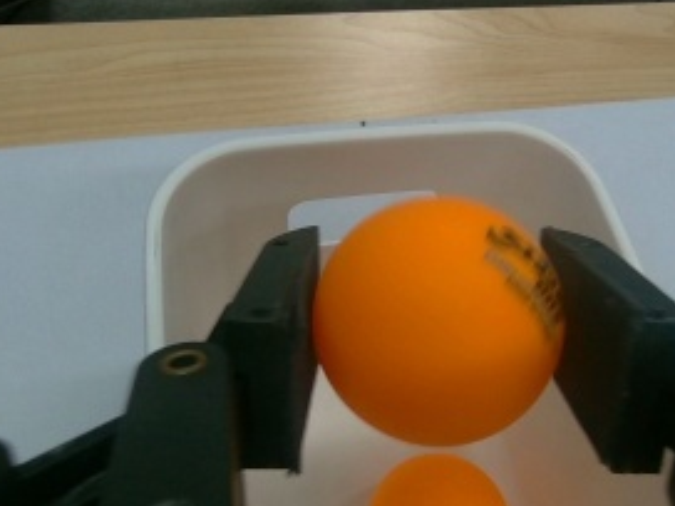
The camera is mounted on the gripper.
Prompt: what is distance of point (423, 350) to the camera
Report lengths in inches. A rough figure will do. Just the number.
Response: 3

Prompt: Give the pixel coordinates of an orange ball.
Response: (435, 318)

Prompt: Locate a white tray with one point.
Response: (174, 192)

